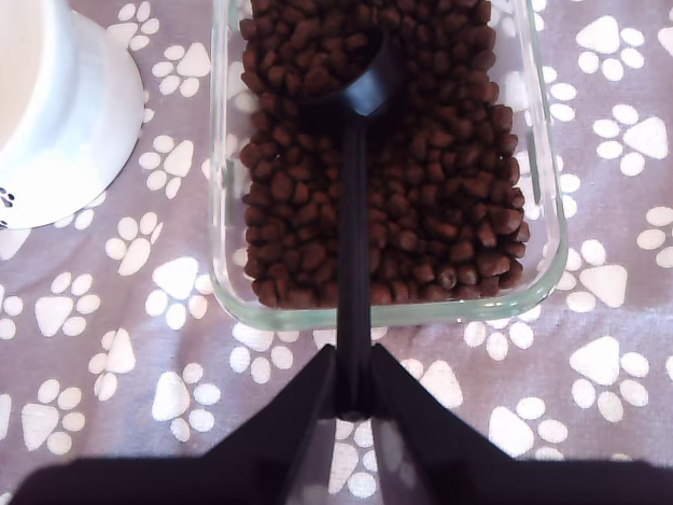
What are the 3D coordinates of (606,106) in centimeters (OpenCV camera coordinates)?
(12.4, -6.7, 22.3)

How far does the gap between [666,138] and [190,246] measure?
220 mm

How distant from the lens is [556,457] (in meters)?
0.19

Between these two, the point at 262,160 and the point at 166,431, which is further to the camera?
the point at 166,431

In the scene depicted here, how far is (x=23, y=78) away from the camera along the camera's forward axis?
0.637ft

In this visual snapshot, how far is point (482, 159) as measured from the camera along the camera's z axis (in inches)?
7.10

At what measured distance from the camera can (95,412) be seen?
214 mm

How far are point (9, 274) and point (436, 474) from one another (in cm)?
25.1

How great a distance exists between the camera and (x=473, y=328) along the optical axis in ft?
0.68

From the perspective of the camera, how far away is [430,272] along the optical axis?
0.17 meters

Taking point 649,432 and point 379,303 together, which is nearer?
point 379,303

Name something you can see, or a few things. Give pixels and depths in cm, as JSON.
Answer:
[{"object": "black plastic long-handled spoon", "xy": [353, 212], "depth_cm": 15.6}]

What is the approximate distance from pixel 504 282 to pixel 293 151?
94mm

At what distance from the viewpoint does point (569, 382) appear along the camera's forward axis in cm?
19.7

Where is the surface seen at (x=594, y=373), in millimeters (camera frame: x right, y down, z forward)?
(105, 49, 197)

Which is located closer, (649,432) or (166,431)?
(649,432)

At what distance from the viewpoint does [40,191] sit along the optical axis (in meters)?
0.23

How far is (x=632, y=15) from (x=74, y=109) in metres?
0.26
